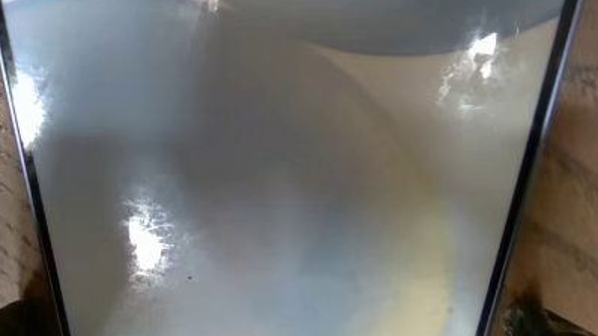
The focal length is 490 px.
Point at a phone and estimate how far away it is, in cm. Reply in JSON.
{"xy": [284, 48], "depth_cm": 6.5}
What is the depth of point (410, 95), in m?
0.068
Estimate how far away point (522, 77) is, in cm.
6.7
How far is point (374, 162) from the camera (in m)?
0.072
